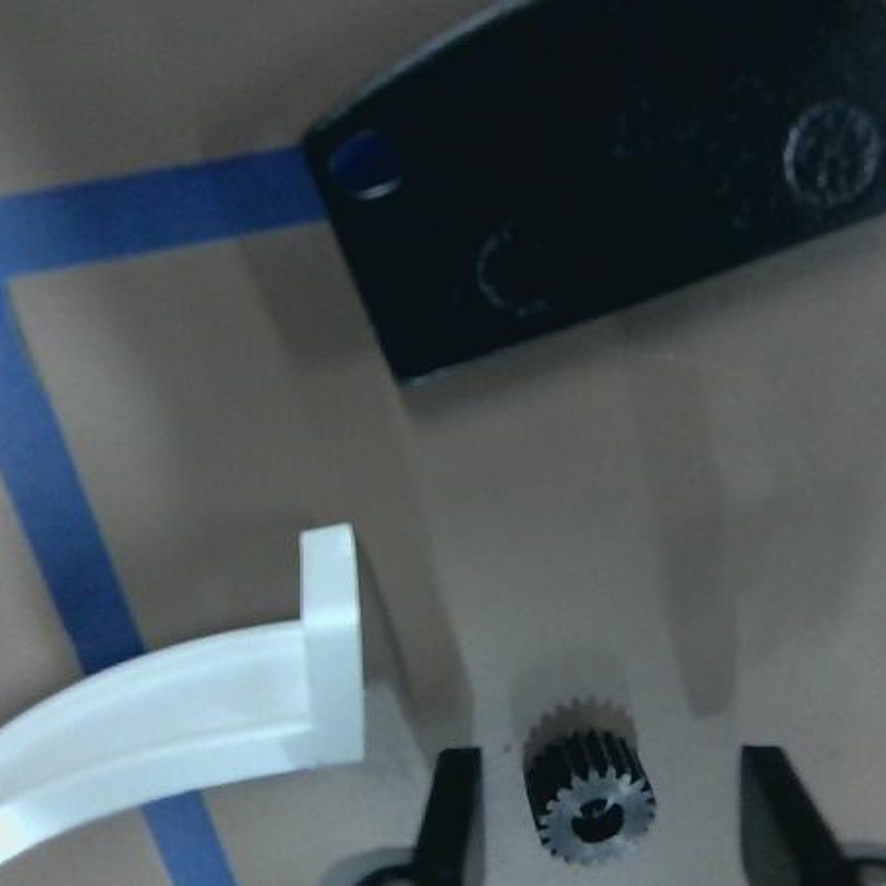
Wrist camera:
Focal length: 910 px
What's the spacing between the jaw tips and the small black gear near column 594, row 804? That's about 0.004 m.
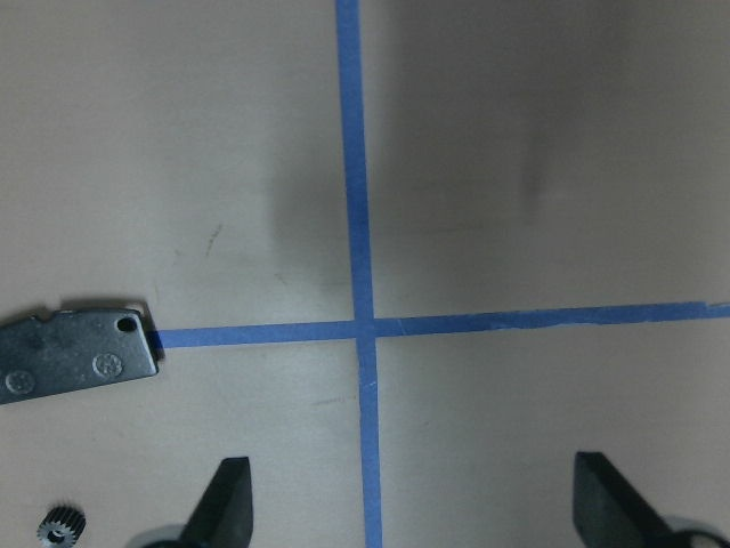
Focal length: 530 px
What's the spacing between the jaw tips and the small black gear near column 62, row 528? That's about 0.239 m.
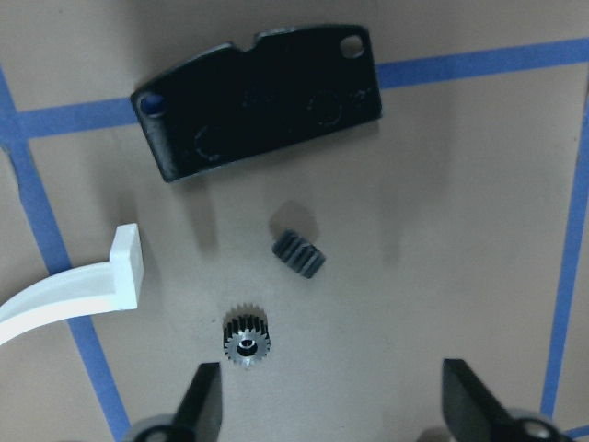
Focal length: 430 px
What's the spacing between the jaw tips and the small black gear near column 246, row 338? That's about 0.051 m.
